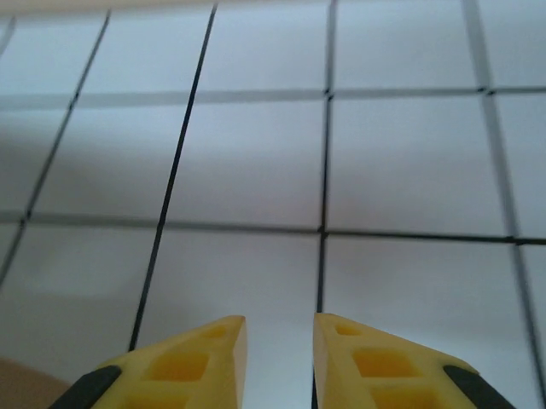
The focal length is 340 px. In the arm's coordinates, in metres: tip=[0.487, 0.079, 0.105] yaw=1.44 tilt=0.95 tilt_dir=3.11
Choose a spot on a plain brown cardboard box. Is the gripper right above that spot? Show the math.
Plain brown cardboard box: at (27, 388)
Going straight down, the gripper lands at: (303, 355)
Error right in the picture ≈ -0.150 m
Error up in the picture ≈ -0.014 m
Picture right, in the arm's axes = (cos(yaw), sin(yaw)) = (cos(1.44), sin(1.44)) = (0.130, 0.991)
Picture up, in the arm's axes = (-sin(yaw), cos(yaw)) = (-0.991, 0.130)
Move = error right · picture right + error up · picture up = -0.150 · (0.130, 0.991) + (-0.014) · (-0.991, 0.130) = (-0.006, -0.150) m
New position = tip + move = (0.487, 0.079) + (-0.006, -0.150) = (0.481, -0.071) m
Length of the move = √((-0.006)² + (-0.150)²) = 0.150 m
Lined up (within 0.02 m)? 0.150 ≥ 0.02, so no
